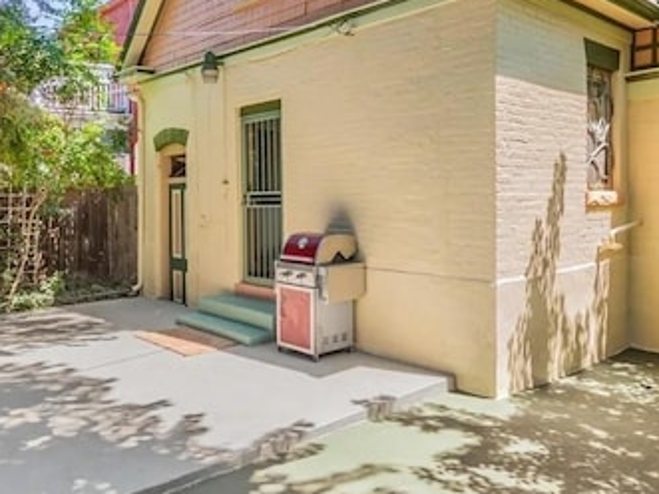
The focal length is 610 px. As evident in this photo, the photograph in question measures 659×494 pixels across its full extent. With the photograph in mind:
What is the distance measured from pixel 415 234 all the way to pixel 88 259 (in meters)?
7.60

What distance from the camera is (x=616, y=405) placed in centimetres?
550

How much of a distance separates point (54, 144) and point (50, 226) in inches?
73.4

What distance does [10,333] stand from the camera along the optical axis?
782 centimetres

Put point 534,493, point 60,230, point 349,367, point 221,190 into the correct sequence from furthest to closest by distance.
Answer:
1. point 60,230
2. point 221,190
3. point 349,367
4. point 534,493

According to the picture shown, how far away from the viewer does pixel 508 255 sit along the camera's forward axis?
5.69 meters

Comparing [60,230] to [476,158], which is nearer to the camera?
[476,158]

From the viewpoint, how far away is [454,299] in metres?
5.88

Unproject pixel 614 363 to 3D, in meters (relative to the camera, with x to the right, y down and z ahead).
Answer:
(3.14, 1.27, 6.89)

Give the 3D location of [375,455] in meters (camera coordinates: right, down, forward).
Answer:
(0.32, 1.46, 4.37)

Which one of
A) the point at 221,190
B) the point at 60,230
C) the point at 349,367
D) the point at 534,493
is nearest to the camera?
the point at 534,493

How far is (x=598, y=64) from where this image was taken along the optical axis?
22.1 feet

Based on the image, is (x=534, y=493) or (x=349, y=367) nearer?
(x=534, y=493)

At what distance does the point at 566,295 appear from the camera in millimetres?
6447

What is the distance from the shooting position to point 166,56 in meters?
9.97

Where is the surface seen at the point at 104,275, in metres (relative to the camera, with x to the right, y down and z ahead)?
(-4.28, 0.53, 11.49)

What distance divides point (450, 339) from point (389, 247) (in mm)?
1162

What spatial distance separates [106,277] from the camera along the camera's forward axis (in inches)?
450

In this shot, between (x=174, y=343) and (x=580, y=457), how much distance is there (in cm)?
452

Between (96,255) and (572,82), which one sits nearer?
(572,82)

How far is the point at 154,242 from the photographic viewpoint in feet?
33.6

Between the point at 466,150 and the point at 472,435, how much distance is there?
2.53m

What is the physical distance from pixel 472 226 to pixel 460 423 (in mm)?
1778
